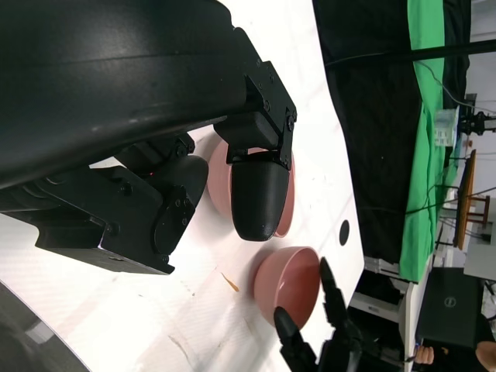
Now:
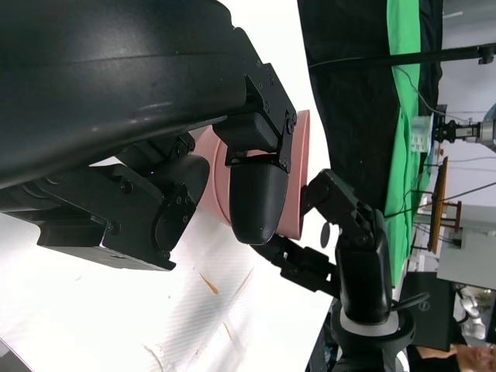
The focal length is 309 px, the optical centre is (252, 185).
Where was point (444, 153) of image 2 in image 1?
[473, 145]
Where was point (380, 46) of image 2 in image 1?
[400, 42]
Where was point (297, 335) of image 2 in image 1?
[316, 330]
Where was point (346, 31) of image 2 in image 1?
[366, 27]
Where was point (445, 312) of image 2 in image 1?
[472, 309]
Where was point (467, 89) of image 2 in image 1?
out of view
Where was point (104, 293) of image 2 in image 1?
[135, 292]
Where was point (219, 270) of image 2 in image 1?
[240, 269]
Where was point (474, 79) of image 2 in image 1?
out of view
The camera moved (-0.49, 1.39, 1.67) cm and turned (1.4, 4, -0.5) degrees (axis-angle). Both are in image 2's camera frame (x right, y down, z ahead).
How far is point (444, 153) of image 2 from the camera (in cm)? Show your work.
Match in image 1: (473, 145)
Lens distortion: small
Without the rotation = (473, 145) rotated by (-1.4, -4, 0.5) degrees = (442, 156)
Shift in y = 156 - 153 = 3 px, too small to triangulate
Depth by eye ≈ 187.1 cm
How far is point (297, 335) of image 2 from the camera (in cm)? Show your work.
Match in image 1: (316, 330)
Lens distortion: small
Without the rotation = (316, 330) rotated by (-1.4, -4, 0.5) degrees = (293, 338)
Shift in x = 293 - 297 = -4 px, too small to triangulate
Depth by eye ≈ 62.1 cm
